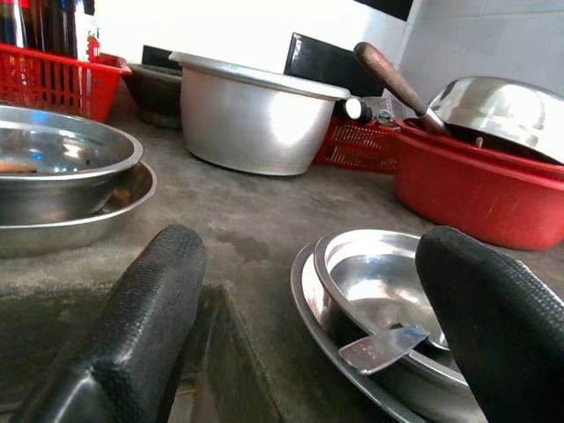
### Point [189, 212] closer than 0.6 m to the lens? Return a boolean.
true

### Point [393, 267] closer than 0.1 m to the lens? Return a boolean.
false

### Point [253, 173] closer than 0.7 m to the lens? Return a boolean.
true

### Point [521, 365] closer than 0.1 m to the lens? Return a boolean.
true

